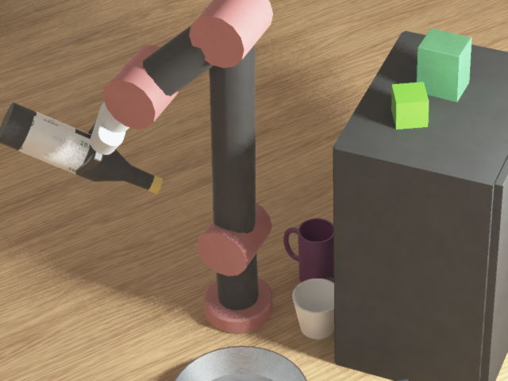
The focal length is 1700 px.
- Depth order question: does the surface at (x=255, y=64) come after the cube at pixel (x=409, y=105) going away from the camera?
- Yes
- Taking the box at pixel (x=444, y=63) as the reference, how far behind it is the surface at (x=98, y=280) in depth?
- Approx. 0.46 m
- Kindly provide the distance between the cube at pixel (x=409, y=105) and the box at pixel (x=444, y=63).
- Approx. 0.10 m
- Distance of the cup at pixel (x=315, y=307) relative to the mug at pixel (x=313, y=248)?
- Approx. 0.11 m
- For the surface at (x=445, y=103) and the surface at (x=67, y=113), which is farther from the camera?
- The surface at (x=67, y=113)
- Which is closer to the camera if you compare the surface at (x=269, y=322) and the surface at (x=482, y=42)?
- The surface at (x=269, y=322)
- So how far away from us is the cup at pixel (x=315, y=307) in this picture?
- Approx. 3.06 m
